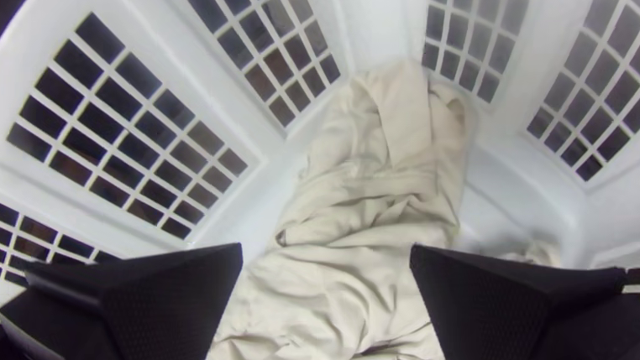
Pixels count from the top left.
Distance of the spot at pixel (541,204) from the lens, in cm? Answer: The camera is 22.6 centimetres from the spot at pixel (541,204).
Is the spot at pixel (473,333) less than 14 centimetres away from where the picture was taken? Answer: Yes
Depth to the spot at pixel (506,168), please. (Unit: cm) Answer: Somewhere near 24.4 centimetres.
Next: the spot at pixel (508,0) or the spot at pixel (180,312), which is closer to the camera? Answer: It's the spot at pixel (180,312).
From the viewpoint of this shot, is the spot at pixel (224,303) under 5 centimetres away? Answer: No
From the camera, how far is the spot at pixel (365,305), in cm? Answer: The depth is 22.3 centimetres.
